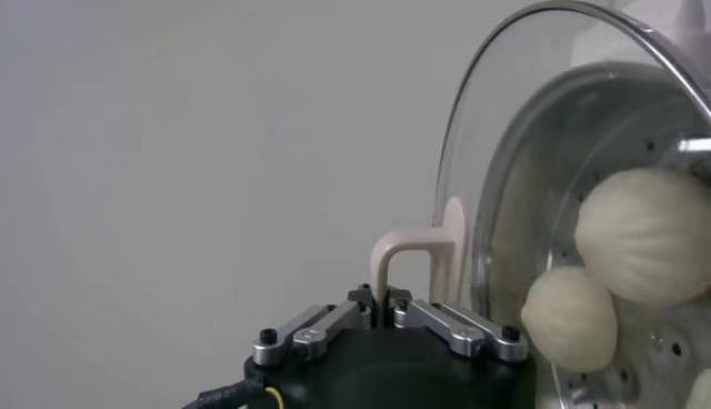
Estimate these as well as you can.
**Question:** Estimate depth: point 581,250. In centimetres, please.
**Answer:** 21.7

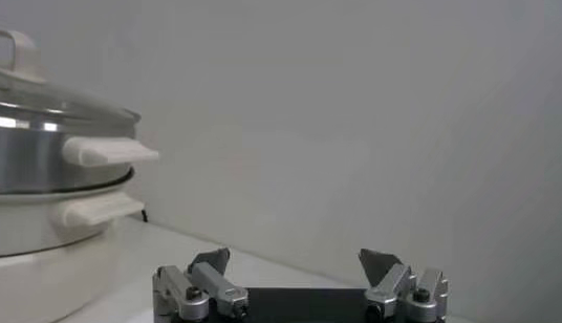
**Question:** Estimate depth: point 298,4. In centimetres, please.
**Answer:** 58.5

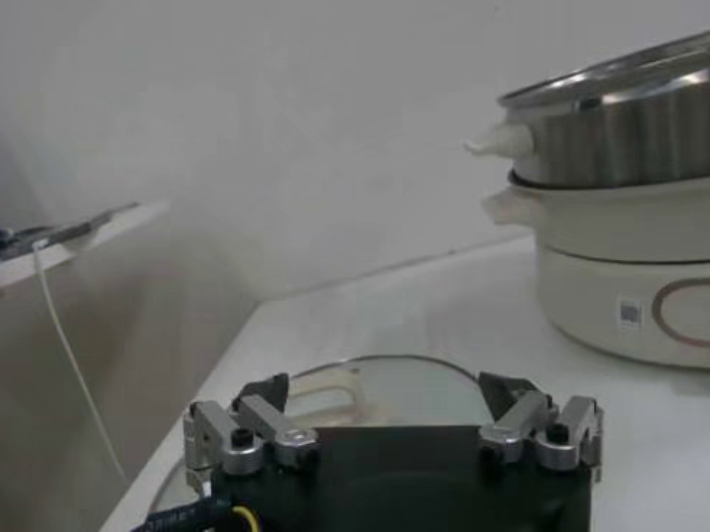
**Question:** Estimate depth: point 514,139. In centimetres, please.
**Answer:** 37.6

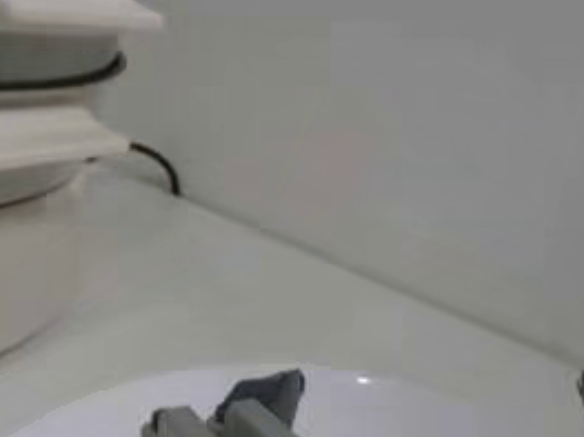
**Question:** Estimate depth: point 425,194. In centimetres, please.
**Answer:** 55.8

